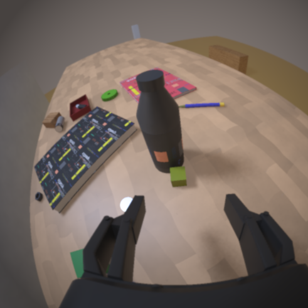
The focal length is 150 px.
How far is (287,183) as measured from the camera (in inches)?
7.24

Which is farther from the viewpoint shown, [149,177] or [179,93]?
[179,93]

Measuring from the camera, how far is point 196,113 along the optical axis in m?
0.328

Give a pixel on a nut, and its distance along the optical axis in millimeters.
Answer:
(39, 196), 270 millimeters

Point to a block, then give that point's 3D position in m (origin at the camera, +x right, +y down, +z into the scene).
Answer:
(178, 176), at (0.036, 0.033, 0.221)

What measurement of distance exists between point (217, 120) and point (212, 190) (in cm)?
16.4

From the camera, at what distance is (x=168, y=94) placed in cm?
16.0

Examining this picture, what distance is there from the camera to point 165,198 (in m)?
0.228

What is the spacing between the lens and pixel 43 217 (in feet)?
0.812

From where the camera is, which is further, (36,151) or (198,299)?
(36,151)

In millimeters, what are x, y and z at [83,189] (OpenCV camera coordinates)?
(-137, 69, 270)

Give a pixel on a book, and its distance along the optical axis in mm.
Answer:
(81, 155), 297 mm

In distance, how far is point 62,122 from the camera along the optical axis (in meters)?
0.410

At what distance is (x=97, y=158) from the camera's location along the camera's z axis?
282mm

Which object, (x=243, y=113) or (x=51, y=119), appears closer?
(x=243, y=113)

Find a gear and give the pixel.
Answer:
(109,95)

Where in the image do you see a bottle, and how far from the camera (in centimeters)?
(159,121), 16.5 centimeters

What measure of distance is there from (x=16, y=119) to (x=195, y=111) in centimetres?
103.6

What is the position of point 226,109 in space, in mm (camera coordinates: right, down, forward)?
(167, -103, 318)

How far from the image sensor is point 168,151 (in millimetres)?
206

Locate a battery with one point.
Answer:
(59, 124)

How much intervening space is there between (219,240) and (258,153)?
17.3 cm

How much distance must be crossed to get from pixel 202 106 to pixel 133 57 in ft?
1.973
